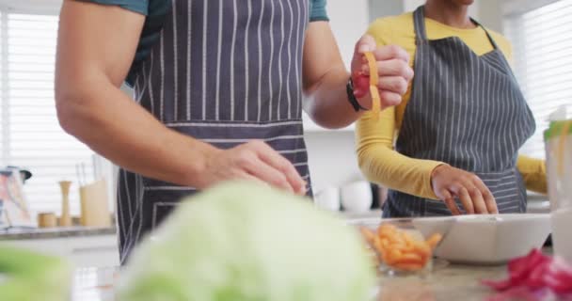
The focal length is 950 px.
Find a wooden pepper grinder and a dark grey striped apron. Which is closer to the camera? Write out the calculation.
Wooden pepper grinder: pixel (65, 204), depth ≈ 467.3 cm
Dark grey striped apron: pixel (464, 121), depth ≈ 265.3 cm
Compare the depths: 265.3 < 467.3
Closer: dark grey striped apron
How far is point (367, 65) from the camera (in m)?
1.98
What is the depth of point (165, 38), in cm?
207.3
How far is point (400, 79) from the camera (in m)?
1.99
